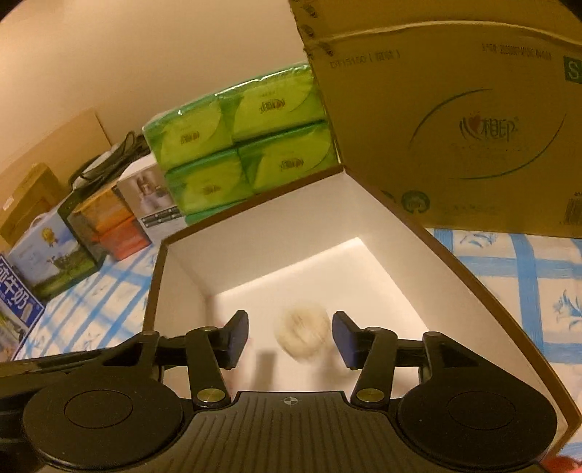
| closer one (the spot at pixel (140,393), the spot at pixel (382,89)) | the spot at pixel (140,393) |
| farther from viewpoint the spot at pixel (235,379) vs the spot at pixel (220,217) | the spot at pixel (220,217) |
| camera-to-spot at pixel (291,386) distance | 10 inches |
| front-most of the spot at pixel (192,112), the spot at pixel (182,33) | the spot at pixel (192,112) |
| the spot at pixel (140,393) / the spot at pixel (235,379) distance | 10 inches |
